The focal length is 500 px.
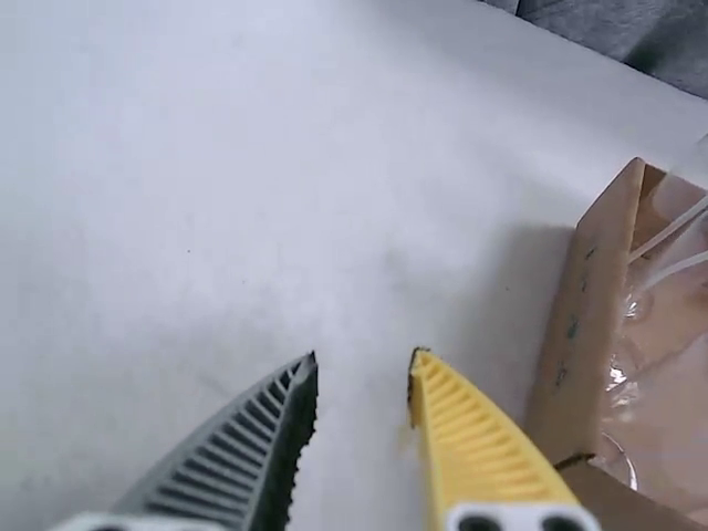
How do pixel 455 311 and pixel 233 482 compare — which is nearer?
pixel 233 482

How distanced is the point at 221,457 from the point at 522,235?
0.181m

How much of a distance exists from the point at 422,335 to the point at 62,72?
0.181 m

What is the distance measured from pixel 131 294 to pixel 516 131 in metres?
0.197

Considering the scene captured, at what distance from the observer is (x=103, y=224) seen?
182 mm

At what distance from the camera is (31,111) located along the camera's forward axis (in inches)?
7.69

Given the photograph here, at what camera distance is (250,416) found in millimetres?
101

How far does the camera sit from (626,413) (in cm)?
20.6

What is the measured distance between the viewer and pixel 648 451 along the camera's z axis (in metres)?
0.200

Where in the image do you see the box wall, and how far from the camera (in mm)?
(586, 333), 168 mm

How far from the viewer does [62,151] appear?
0.191 m

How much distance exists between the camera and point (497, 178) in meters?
0.240

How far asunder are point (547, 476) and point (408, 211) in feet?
0.487

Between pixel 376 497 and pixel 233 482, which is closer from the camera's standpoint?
pixel 233 482

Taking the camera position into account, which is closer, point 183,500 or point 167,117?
point 183,500

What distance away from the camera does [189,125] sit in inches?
8.39

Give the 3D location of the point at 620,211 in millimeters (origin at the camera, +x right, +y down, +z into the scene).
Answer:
(104, -20, 191)

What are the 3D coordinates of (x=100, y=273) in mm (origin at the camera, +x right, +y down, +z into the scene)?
(-86, 3, 174)
